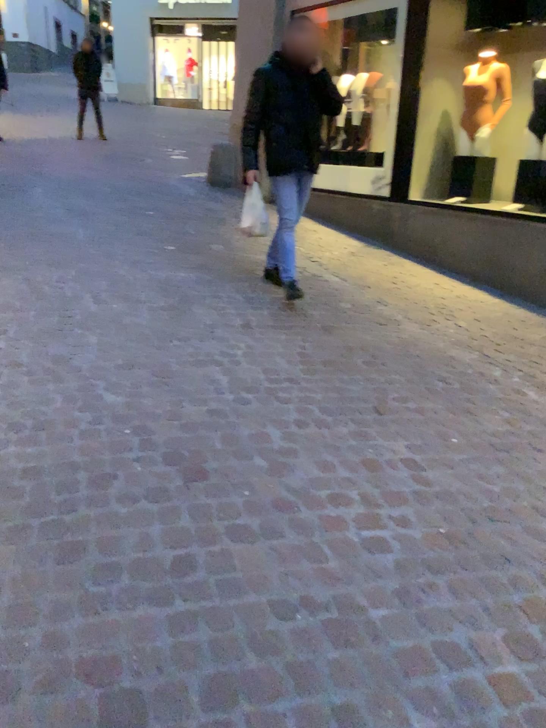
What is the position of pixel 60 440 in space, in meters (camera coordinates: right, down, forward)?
(-0.80, 0.32, 2.26)

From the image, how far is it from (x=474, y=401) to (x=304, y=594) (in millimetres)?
1750

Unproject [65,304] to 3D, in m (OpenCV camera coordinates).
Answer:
(-1.25, -0.31, 3.65)

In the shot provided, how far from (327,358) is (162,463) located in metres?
1.39

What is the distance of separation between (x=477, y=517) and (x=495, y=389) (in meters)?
1.28

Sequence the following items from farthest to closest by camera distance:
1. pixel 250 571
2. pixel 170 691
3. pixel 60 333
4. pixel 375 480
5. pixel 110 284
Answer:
pixel 110 284 > pixel 60 333 > pixel 375 480 > pixel 250 571 > pixel 170 691

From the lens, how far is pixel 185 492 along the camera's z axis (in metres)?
2.01

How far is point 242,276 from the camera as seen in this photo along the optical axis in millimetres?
4461

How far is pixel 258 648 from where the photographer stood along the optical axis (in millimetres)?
1457

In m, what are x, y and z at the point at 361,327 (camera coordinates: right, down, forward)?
(0.57, -0.18, 3.83)

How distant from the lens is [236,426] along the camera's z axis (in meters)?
2.46

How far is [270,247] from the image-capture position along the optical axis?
4.03m

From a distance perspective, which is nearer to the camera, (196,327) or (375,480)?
(375,480)

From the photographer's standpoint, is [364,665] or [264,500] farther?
[264,500]

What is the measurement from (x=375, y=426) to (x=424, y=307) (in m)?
1.93

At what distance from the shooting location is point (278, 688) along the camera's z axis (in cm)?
136

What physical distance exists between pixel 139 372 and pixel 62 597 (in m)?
1.42

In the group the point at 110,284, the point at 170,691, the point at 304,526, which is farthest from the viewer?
the point at 110,284

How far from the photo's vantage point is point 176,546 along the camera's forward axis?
69.4 inches

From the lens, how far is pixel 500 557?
1.91 meters

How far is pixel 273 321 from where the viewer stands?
3.71 metres

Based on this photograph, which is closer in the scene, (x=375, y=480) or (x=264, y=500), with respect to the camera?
(x=264, y=500)

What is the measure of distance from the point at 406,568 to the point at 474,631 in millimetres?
259
